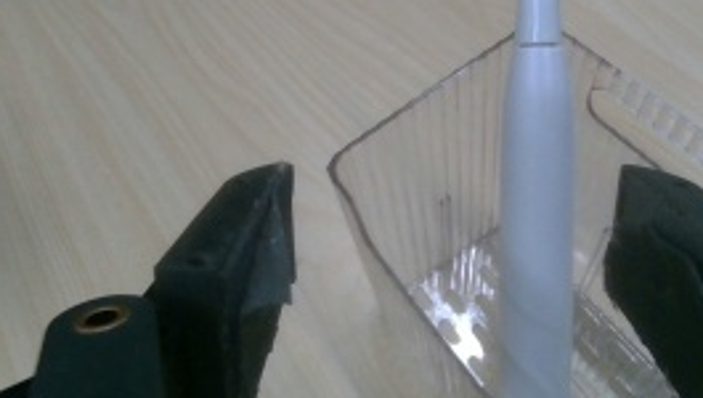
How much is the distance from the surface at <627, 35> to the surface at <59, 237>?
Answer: About 343 millimeters
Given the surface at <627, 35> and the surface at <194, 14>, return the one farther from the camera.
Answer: The surface at <194, 14>
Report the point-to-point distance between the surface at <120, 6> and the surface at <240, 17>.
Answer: About 94 millimeters
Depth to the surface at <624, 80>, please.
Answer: About 169 millimeters
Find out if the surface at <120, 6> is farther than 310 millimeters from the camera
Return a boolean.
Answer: True
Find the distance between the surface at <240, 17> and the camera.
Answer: About 396 millimeters
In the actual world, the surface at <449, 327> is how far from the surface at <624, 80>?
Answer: About 131 millimeters
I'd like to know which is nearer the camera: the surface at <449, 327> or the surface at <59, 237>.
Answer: The surface at <449, 327>
